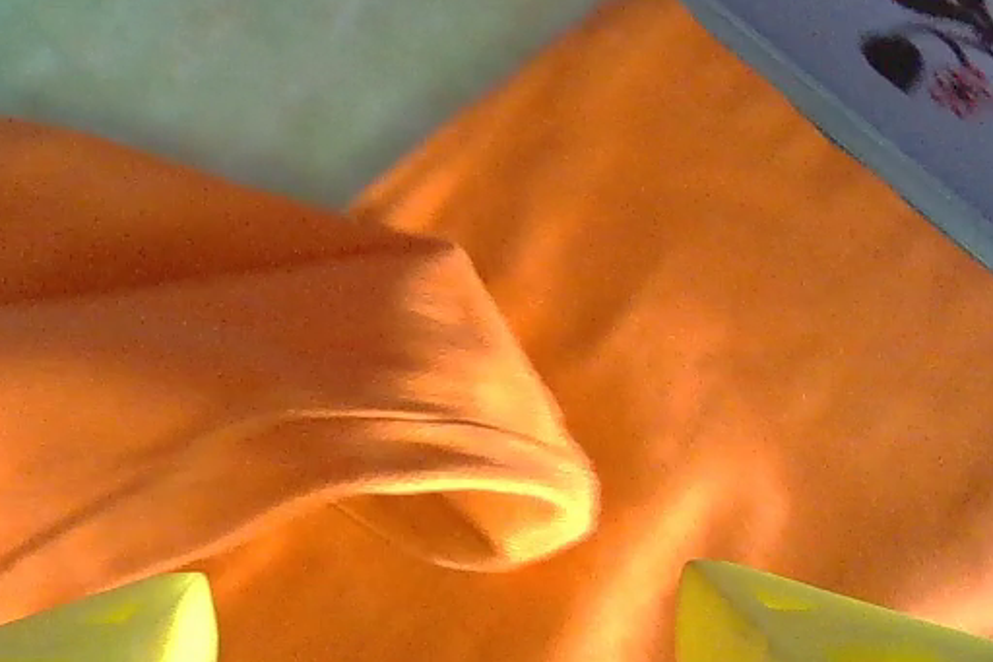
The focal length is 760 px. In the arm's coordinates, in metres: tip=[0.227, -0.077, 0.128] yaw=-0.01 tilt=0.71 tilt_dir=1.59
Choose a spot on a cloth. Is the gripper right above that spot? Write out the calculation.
Cloth: at (796, 387)
Where the gripper would land: (457, 563)
Gap right in the picture ≈ 0.099 m
Gap up in the picture ≈ 0.045 m
Picture right, in the arm's axes = (cos(yaw), sin(yaw)) = (cos(-0.01), sin(-0.01)) = (1.000, -0.010)
Picture up, in the arm's axes = (-sin(yaw), cos(yaw)) = (0.010, 1.000)
Move = gap right × picture right + gap up × picture up = 0.099 × (1.000, -0.010) + 0.045 × (0.010, 1.000) = (0.099, 0.044) m
New position = tip + move = (0.227, -0.077) + (0.099, 0.044) = (0.326, -0.033) m
Distance to move = √(0.099² + 0.044²) = 0.108 m
Lined up (within 0.02 m)? 0.108 ≥ 0.02, so no
